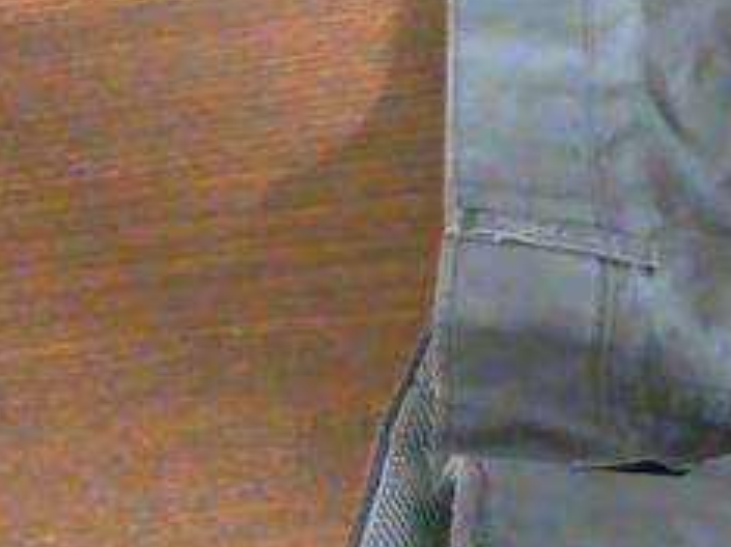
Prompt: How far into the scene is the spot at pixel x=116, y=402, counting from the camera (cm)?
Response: Approx. 28.8 cm

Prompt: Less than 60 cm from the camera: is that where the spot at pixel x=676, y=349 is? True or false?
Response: True

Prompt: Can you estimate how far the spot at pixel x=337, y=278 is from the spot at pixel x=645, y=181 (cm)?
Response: Approx. 8.8 cm

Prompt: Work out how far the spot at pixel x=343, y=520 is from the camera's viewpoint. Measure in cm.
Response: Approx. 27.1 cm

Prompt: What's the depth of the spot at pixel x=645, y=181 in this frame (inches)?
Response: Approx. 10.6 in

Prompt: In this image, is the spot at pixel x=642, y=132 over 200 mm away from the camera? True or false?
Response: True

